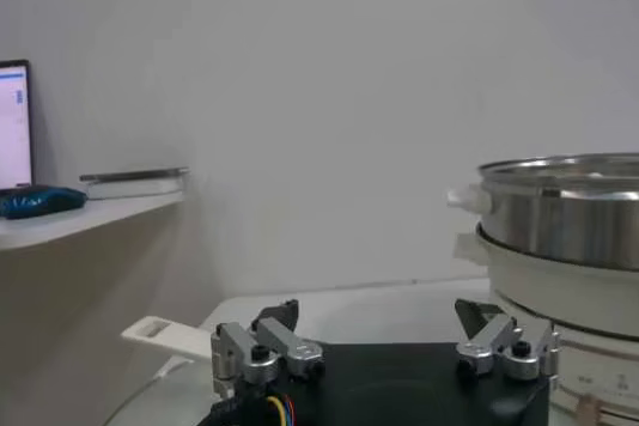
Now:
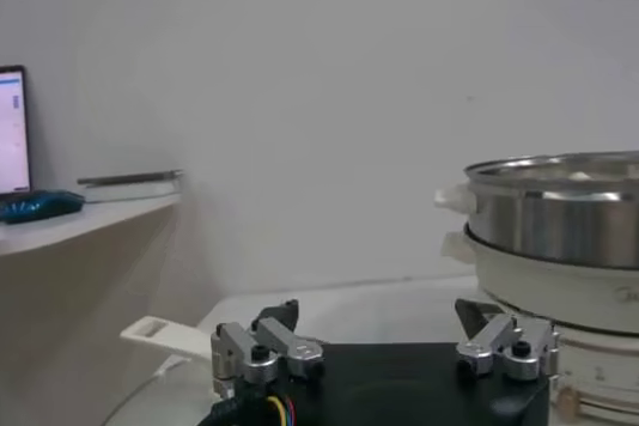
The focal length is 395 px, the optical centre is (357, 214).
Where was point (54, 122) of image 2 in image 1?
[58, 118]
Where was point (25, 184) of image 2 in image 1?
[27, 180]
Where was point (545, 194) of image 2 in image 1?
[562, 193]
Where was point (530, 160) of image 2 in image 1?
[545, 161]
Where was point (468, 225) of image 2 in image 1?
[481, 226]
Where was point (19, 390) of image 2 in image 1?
[18, 390]
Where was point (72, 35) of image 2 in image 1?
[77, 30]
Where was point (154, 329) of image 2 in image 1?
[157, 330]
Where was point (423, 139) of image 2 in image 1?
[432, 139]
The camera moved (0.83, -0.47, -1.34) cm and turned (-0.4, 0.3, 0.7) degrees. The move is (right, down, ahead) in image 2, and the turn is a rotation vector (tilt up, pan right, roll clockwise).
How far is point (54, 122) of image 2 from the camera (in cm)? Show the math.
In image 1: (58, 118)
Lens distortion: small
With the camera's turn undone = (58, 118) rotated by (0.4, -0.3, -0.7) degrees = (53, 118)
Disparity in y = 118 − 122 = -4 px, too small to triangulate
Depth by eye ≈ 70.5 cm
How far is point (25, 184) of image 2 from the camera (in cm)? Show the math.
In image 1: (27, 180)
Lens distortion: small
With the camera's turn undone = (27, 180) rotated by (0.4, -0.3, -0.7) degrees = (23, 181)
Disparity in y = 181 − 184 = -3 px, too small to triangulate
Depth by eye ≈ 68.9 cm
